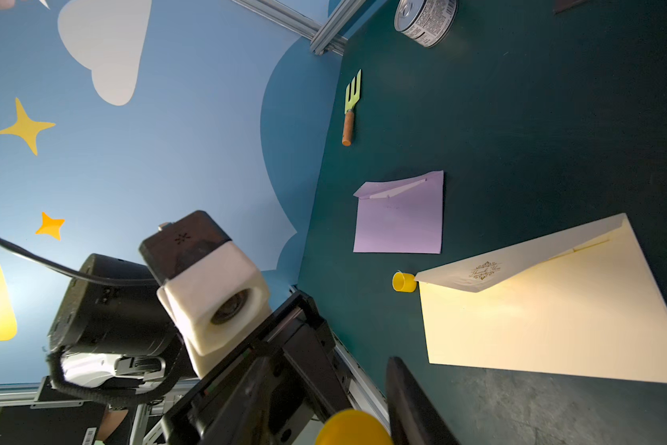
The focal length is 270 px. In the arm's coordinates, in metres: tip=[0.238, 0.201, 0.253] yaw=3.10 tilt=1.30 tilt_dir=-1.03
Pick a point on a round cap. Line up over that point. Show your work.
Round cap: pixel (404, 281)
Spot straight below the gripper: (630, 377)
Error right in the image ≈ -0.189 m
Error up in the image ≈ 0.110 m
Image right, in the arm's axes = (cos(yaw), sin(yaw)) = (cos(3.10), sin(3.10)) = (-0.999, 0.042)
Image up, in the arm's axes = (-sin(yaw), cos(yaw)) = (-0.042, -0.999)
Move = error right · image right + error up · image up = -0.189 · (-0.999, 0.042) + 0.110 · (-0.042, -0.999) = (0.184, -0.118) m
New position = tip + move = (0.238, 0.201) + (0.184, -0.118) = (0.422, 0.083) m
Distance to move = √(0.184² + (-0.118)²) = 0.219 m
Lined up before moving (within 0.02 m)? 0.219 ≥ 0.02, so no
